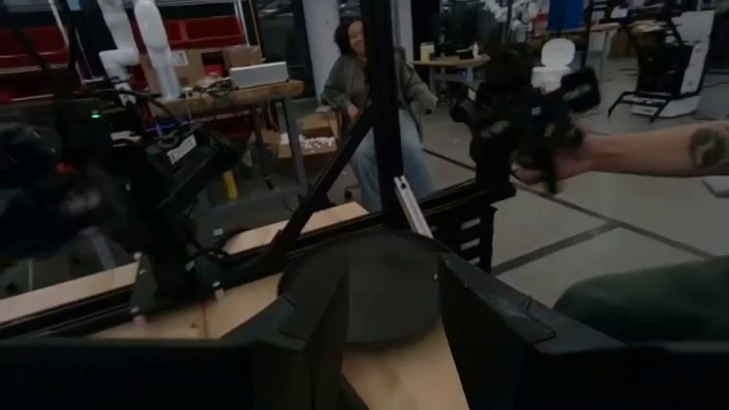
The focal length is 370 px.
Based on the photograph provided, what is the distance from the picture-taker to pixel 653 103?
3860mm

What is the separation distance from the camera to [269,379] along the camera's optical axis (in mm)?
39

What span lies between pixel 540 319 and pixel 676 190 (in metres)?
3.45

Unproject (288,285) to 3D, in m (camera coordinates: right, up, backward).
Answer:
(-0.111, -0.108, -0.520)

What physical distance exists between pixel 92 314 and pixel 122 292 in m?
0.05

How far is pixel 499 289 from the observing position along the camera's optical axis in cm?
8.0

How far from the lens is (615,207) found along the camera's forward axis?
253.2cm

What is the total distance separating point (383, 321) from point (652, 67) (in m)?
4.75

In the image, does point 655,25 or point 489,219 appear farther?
point 655,25

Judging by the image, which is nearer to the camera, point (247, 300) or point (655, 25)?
point (247, 300)

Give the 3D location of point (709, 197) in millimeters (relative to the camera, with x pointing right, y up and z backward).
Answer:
(2381, 77, -2542)

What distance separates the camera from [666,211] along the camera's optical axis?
243.0cm

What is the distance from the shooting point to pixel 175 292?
529mm

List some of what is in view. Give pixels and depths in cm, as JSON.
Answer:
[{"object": "round black plate", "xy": [382, 289], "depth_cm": 50.7}]

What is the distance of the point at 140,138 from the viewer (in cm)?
47.3

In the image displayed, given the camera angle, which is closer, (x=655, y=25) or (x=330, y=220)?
(x=330, y=220)

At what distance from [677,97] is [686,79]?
0.595 feet

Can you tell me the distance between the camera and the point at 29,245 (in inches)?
12.25
